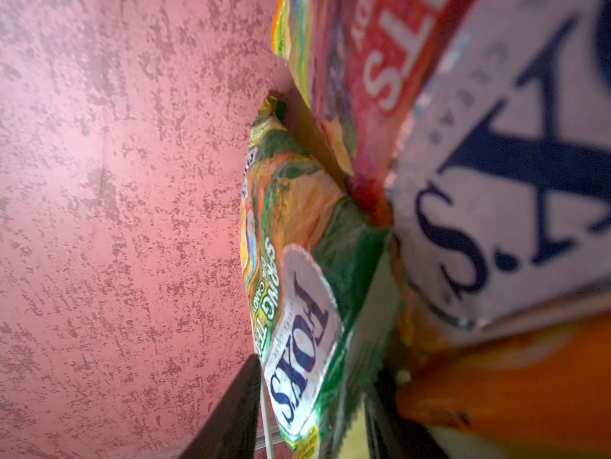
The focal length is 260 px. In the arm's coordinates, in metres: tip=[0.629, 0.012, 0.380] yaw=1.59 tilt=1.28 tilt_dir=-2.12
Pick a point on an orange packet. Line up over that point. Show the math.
Orange packet: at (541, 378)
Going straight down, the gripper lands at: (305, 370)
Offset right in the picture: about 0.066 m
Offset up in the picture: about 0.024 m, after correcting for the viewing angle (in raw pixels, the point is below the landing spot)
Picture right, in the arm's axes = (cos(yaw), sin(yaw)) = (cos(1.59), sin(1.59)) = (-0.019, 1.000)
Picture up, in the arm's axes = (-sin(yaw), cos(yaw)) = (-1.000, -0.019)
Move = offset right * picture right + offset up * picture up = 0.066 * (-0.019, 1.000) + 0.024 * (-1.000, -0.019) = (-0.025, 0.066) m
Goal = tip + move = (0.629, 0.012) + (-0.025, 0.066) = (0.604, 0.078) m
Distance to move = sqrt((-0.025)^2 + 0.066^2) = 0.071 m
Lined up to begin with (within 0.02 m)? 0.071 >= 0.02, so no
